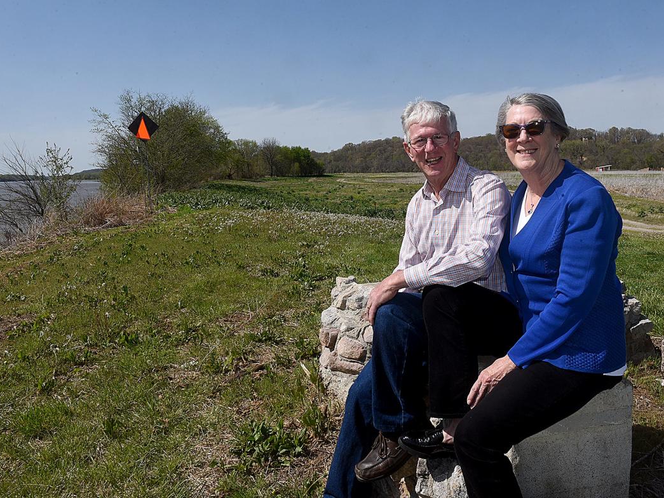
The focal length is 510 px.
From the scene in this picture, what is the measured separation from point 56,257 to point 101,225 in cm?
535

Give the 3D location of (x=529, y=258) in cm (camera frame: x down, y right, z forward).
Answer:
(4, 95, 243)

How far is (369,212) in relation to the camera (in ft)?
76.3

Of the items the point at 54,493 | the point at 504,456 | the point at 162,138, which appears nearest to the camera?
the point at 504,456

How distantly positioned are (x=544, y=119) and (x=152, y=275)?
7.78m

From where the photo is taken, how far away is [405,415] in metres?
2.70

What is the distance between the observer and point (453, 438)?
97.6 inches

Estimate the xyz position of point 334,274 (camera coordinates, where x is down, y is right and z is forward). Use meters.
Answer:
(0.41, 0.05, 8.36)

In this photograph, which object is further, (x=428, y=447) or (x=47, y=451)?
(x=47, y=451)

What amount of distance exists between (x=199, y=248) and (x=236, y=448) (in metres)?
7.88

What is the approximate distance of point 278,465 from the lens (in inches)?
138

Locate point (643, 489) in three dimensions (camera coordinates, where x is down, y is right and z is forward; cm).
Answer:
(143, 186, 300)

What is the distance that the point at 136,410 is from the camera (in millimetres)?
4402

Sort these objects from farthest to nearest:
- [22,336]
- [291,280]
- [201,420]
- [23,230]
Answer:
[23,230] > [291,280] > [22,336] > [201,420]

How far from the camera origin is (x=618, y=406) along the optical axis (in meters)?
2.63

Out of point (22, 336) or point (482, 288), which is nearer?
point (482, 288)

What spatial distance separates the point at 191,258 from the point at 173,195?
55.7 feet

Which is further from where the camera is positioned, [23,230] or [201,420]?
[23,230]

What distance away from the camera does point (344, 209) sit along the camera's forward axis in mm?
25087

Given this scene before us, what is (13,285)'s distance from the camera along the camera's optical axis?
31.7 feet

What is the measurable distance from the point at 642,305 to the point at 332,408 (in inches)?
179

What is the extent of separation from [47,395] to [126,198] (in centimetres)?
1633

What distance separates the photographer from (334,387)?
4283mm
